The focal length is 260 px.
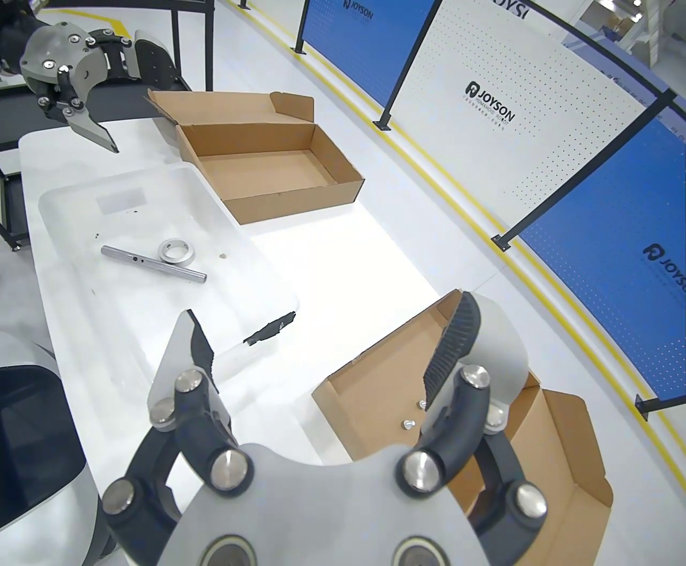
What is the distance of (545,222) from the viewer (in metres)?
1.584

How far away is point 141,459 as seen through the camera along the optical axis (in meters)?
0.070

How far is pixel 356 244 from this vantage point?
0.546 metres

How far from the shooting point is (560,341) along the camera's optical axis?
153.7cm

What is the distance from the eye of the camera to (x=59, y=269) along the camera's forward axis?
0.334 metres

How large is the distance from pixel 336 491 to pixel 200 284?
397 mm

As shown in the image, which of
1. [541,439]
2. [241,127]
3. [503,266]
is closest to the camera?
[541,439]

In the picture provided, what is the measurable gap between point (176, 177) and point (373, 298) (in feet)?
1.248

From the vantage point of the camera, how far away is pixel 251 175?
55.7cm

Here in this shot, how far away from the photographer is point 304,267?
18.45 inches

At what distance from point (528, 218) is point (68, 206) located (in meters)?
2.127

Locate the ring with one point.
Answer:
(175, 251)

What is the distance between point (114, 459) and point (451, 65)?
2.397 metres

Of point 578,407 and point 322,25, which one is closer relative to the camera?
point 578,407

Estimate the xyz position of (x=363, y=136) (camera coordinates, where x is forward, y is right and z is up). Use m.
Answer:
(1.986, 0.227, 1.118)

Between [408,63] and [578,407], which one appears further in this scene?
[408,63]

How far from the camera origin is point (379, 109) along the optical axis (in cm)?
209.0

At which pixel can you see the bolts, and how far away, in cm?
(409,425), 37.0 cm

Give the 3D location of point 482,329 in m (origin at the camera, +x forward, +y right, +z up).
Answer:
(0.081, 0.047, -0.016)

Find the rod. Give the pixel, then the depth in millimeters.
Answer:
(153, 264), 376 millimeters
